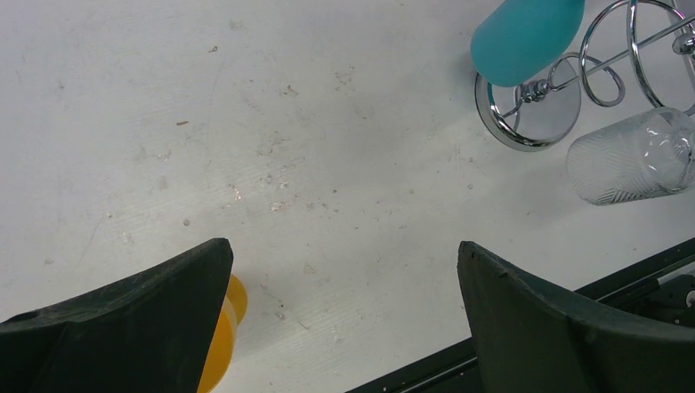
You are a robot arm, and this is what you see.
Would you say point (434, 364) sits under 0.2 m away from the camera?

no

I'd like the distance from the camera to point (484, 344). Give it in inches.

4.6 in

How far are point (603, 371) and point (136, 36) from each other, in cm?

50.0 cm

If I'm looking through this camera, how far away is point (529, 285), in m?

0.094 m

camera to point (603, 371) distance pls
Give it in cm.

6.0 cm

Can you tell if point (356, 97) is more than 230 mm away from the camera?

yes

